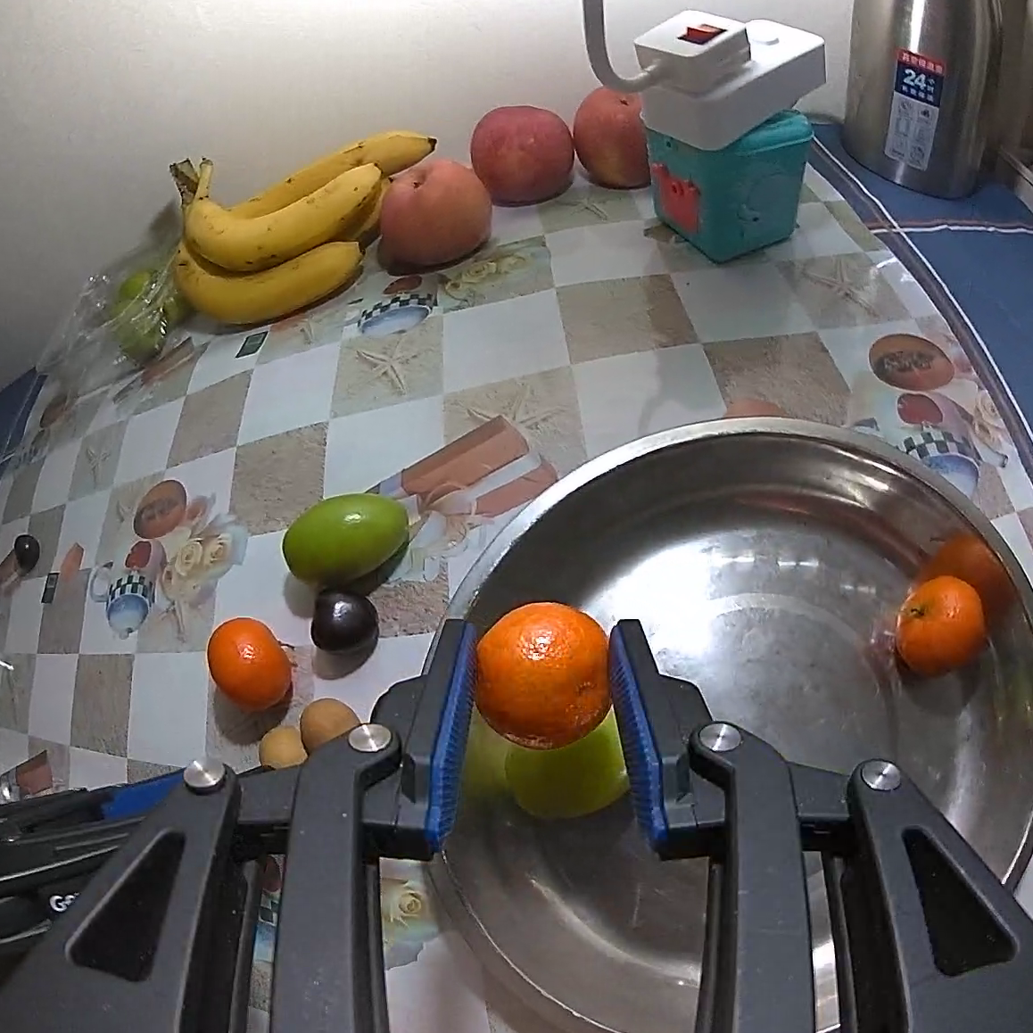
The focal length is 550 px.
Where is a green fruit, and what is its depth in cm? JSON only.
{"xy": [342, 536], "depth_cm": 21.4}
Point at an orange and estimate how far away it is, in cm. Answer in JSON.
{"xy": [541, 677], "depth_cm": 12.0}
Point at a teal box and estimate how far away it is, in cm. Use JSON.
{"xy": [734, 198], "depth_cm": 24.7}
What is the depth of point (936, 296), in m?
0.25
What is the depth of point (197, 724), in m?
0.22
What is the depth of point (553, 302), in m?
0.29
